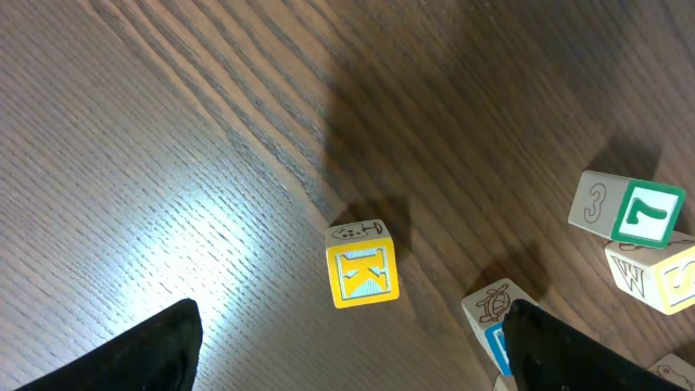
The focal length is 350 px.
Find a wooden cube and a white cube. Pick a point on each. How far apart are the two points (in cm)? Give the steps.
Wooden cube: at (361, 254), depth ≈ 15.4 cm
White cube: at (485, 304), depth ≈ 18.3 cm
Offset across the image ≈ 7.3 cm
Depth offset = 18.3 - 15.4 = 2.9 cm
Distance = sqrt(offset across the image^2 + depth offset^2) = sqrt(7.3^2 + 2.9^2) = 7.9 cm
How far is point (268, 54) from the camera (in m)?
0.162
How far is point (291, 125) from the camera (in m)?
0.170
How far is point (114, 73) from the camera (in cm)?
15.9
